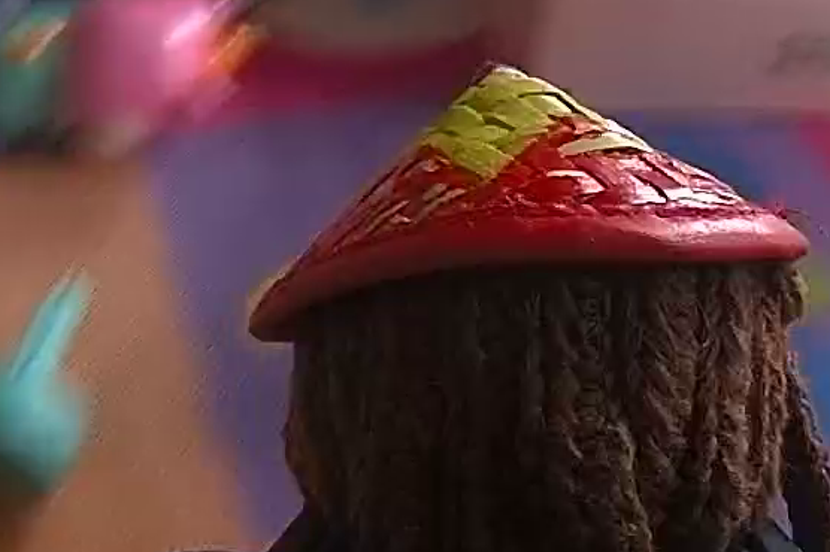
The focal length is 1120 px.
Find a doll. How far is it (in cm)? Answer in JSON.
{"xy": [553, 400], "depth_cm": 10.4}
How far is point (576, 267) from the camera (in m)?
0.105
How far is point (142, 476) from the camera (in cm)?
21.6
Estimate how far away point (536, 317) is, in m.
0.104
